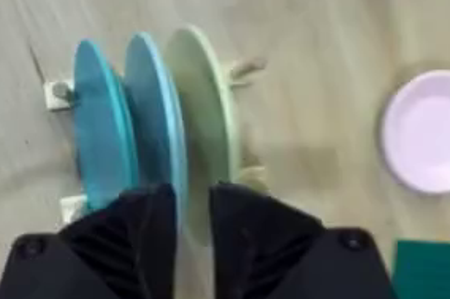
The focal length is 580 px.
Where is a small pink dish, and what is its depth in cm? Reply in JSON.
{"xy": [441, 117], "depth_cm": 38.2}
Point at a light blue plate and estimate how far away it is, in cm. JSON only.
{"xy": [103, 124], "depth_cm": 26.7}
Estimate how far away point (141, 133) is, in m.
0.27
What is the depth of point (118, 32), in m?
0.35
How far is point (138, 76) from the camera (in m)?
0.27
